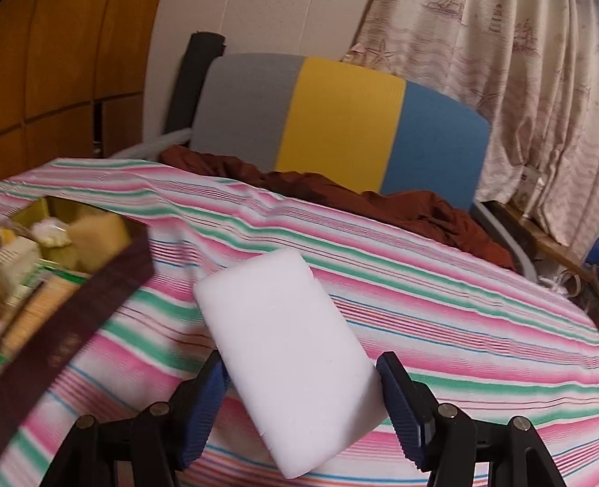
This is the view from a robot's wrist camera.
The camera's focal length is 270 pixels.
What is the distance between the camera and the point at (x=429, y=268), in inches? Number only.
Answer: 14.7
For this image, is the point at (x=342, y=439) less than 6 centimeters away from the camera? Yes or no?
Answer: no
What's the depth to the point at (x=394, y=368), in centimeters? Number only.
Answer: 9.6
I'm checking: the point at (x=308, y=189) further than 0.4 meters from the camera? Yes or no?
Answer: yes
